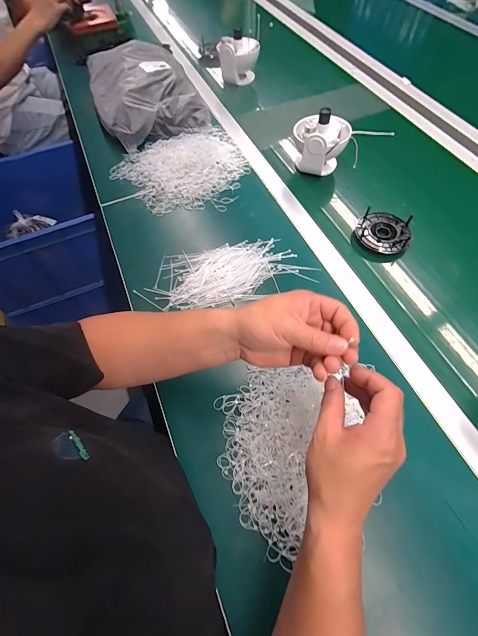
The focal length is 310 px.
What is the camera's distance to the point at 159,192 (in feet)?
2.179

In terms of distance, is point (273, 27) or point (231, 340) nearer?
point (231, 340)

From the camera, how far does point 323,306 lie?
0.318 m

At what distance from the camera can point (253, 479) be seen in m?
0.382

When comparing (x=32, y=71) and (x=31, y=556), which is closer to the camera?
(x=31, y=556)

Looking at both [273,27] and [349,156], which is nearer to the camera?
[349,156]

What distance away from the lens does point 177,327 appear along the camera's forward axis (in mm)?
349

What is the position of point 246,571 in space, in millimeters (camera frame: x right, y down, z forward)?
(8, 282, 339)

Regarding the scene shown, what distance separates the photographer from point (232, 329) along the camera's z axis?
1.060 feet

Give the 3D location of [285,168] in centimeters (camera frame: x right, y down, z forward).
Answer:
(11.3, -36.5, 74.4)

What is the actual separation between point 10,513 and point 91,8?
1.531m

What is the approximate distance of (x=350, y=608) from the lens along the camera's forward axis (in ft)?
0.792

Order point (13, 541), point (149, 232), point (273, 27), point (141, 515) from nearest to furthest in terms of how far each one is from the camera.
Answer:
point (13, 541) < point (141, 515) < point (149, 232) < point (273, 27)

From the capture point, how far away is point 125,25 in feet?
3.560

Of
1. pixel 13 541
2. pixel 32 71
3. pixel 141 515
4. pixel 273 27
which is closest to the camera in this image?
pixel 13 541

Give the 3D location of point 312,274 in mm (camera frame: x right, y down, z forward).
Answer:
(133, -79, 548)

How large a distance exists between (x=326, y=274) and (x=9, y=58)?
109.1 centimetres

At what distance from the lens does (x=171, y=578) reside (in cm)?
25.9

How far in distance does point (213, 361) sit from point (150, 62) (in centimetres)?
84.3

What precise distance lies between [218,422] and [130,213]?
0.467m

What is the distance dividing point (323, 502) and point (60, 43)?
1.445 m

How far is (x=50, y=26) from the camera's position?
945 mm

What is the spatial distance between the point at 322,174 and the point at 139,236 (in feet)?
1.399
